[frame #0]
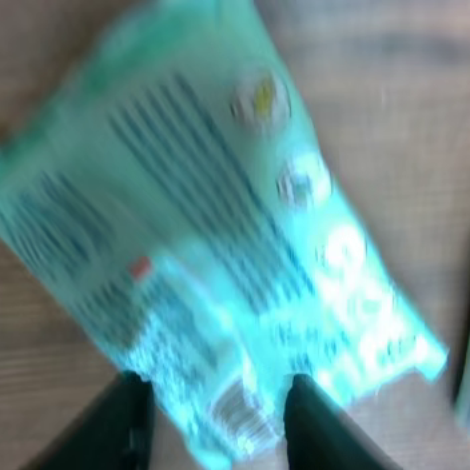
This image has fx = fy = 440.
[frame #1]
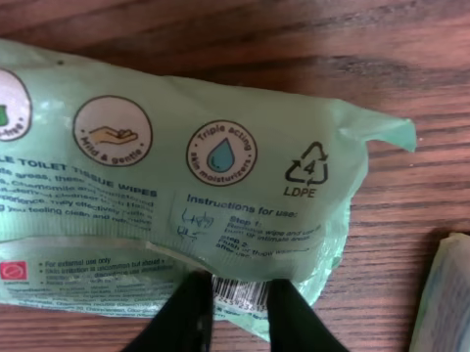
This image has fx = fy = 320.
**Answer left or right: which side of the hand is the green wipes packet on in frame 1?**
Left

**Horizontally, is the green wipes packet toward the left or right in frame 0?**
Left

